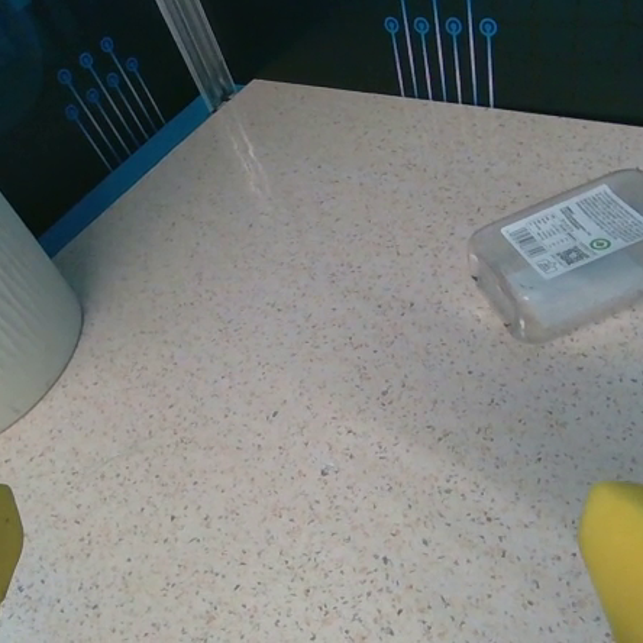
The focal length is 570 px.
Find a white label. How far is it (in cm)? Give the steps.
Pixel: (591, 226)
Opposite edges: (522, 255), (630, 209)
Size in the image = √((630 − 522)² + (255 − 209)²) = 117 px
Physical size ≈ 8.1 cm
Distance from the camera = focal length × physical size / size in the image = 570 × 8.1 / 117 = 39.5 cm
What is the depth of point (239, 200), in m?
0.632
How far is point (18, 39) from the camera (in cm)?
65.0
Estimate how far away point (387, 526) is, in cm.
35.5
